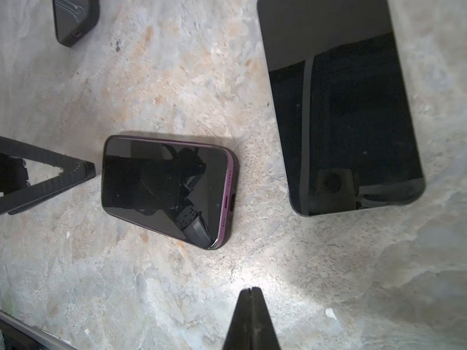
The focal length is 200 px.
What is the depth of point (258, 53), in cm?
14.5
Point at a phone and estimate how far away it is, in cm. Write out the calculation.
Pixel: (169, 183)
Edge pixels: (161, 233), (174, 141)
Apparent span = sqrt((174 - 161)^2 + (233 - 141)^2) = 93 px
Physical span ≈ 7.4 cm
Distance from the camera = focal length * physical span / apparent span = 200 * 7.4 / 93 = 15.9 cm
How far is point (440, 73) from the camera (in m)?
0.10
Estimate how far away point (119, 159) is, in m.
0.19
